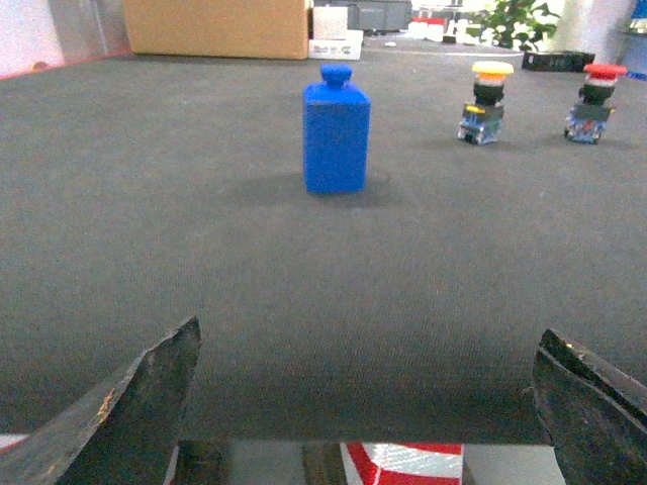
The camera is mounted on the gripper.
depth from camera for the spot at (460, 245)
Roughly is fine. 27 cm
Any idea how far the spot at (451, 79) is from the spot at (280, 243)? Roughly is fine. 76 cm
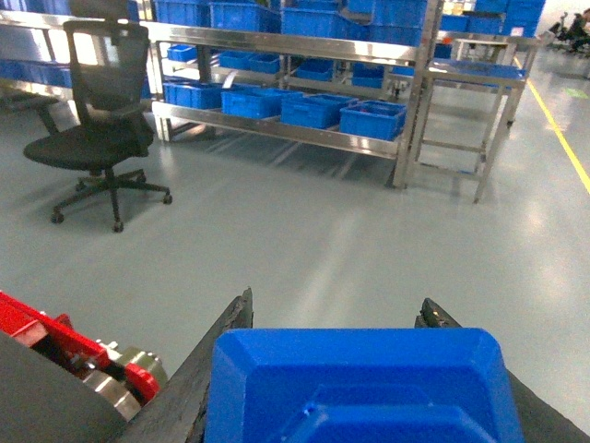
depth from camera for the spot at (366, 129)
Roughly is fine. 238 cm
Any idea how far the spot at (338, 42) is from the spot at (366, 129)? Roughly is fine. 54 cm
